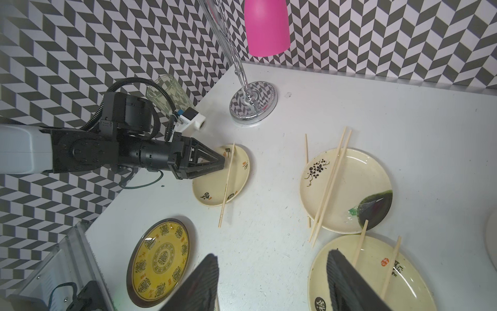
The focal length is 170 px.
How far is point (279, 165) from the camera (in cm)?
39.3
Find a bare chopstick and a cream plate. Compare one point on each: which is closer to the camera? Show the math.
Bare chopstick: pixel (233, 141), depth ~ 45.9 cm
Cream plate: pixel (408, 295), depth ~ 23.0 cm
Depths: 23.0 < 45.9
Answer: cream plate
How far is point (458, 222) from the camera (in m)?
0.256
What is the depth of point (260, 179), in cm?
39.0
